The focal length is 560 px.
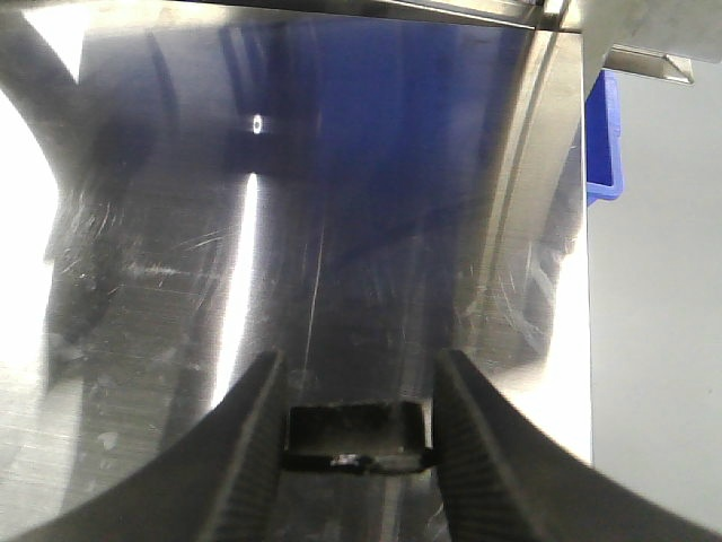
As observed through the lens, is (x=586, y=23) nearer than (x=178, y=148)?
No

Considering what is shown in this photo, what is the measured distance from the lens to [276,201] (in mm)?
393

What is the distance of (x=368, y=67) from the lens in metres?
0.46

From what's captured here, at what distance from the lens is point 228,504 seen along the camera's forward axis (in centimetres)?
6.4

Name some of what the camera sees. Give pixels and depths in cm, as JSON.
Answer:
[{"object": "small dark block", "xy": [355, 435], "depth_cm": 10.2}]

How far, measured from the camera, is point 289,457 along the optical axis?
105 mm

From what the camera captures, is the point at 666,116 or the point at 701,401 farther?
the point at 666,116

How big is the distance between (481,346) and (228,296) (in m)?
0.16

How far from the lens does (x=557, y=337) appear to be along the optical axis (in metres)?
0.35

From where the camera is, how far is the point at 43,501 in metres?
0.31

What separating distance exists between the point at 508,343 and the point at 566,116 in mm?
192

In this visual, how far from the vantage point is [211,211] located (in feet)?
1.27

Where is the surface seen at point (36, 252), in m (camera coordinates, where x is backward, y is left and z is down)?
(-0.377, 0.219, -0.001)

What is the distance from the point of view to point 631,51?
57.5 cm

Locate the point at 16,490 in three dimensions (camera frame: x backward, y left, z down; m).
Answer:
(-0.312, 0.193, 0.132)

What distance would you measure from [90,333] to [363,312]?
0.562 feet

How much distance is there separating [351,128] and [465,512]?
0.36m

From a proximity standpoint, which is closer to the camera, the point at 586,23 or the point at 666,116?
the point at 586,23
